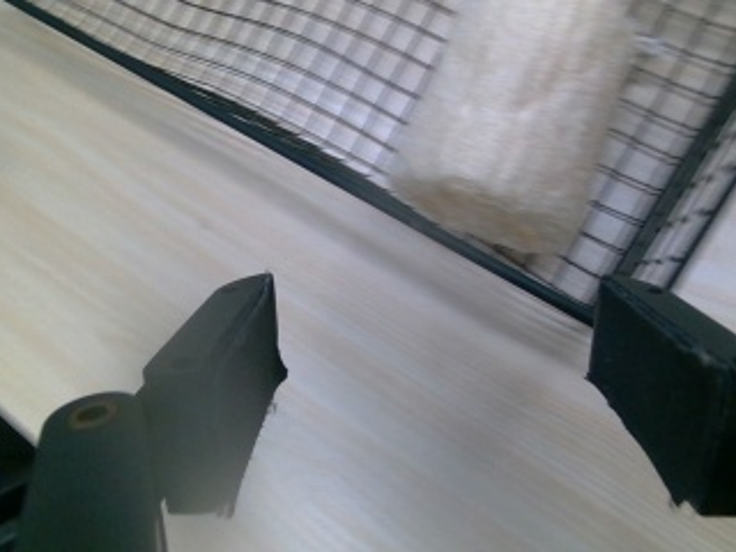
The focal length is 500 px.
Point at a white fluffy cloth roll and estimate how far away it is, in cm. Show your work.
Pixel: (493, 162)
Endpoints: (431, 83), (604, 137)
Span in pixels = √((604 − 431)² + (137 − 83)²) = 181 px
True span ≈ 5.5 cm
Distance from the camera = focal length × true span ÷ span in pixels = 500 × 5.5 ÷ 181 = 15.2 cm
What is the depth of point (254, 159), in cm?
24.1
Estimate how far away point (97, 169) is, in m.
0.271
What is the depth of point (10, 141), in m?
0.292
